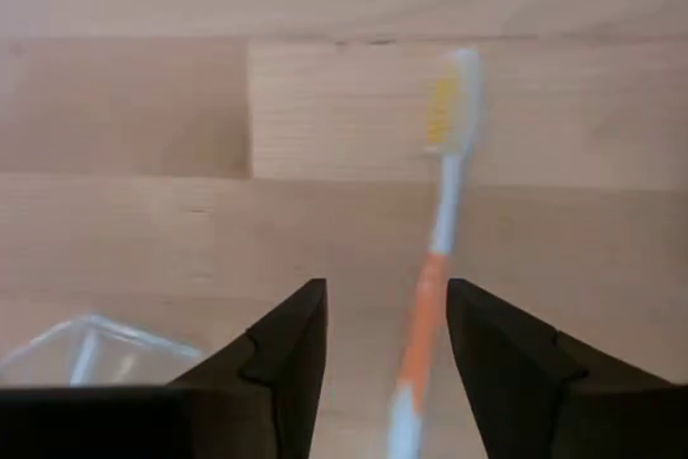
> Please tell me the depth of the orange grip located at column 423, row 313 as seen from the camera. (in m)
0.152
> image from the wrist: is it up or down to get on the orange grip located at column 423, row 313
down
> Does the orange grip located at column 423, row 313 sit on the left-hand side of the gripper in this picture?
No
